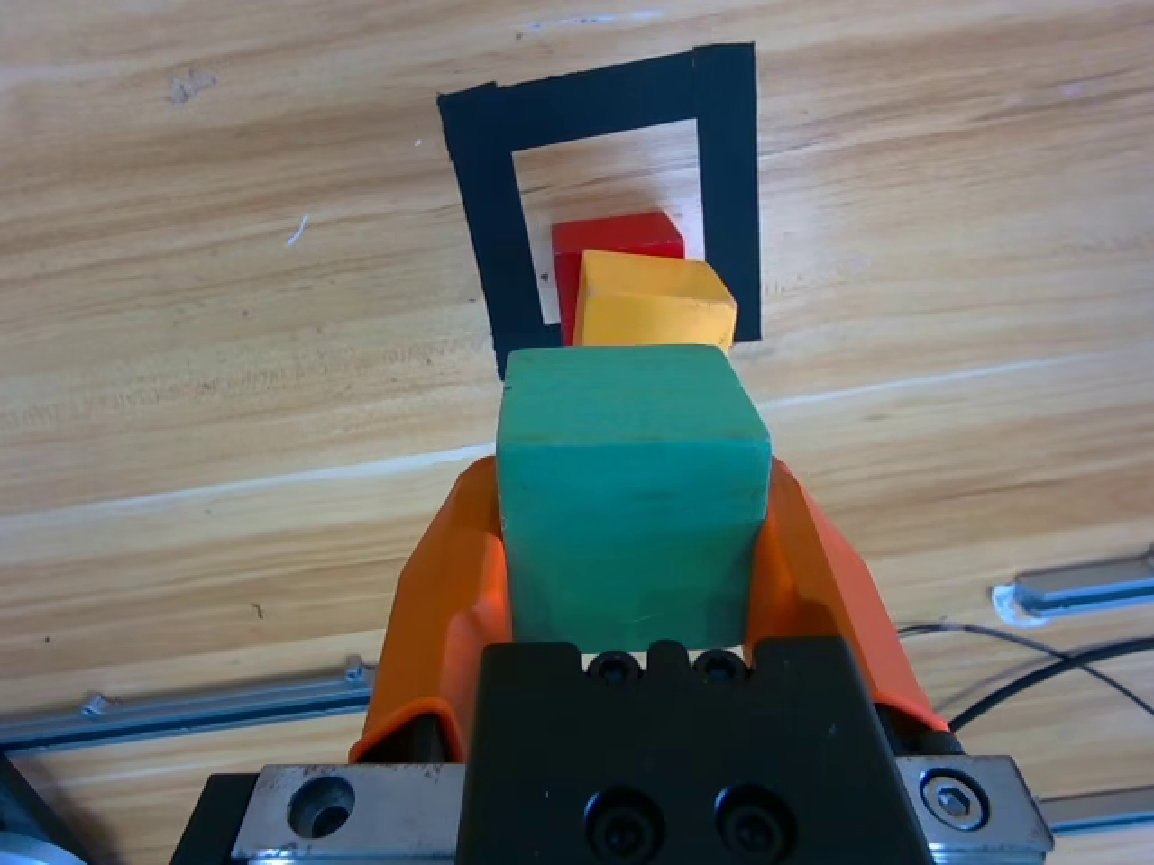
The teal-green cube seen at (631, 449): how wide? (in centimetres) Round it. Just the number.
4
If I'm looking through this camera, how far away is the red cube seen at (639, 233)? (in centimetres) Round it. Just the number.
23
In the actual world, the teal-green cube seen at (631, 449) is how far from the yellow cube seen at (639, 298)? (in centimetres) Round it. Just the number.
8
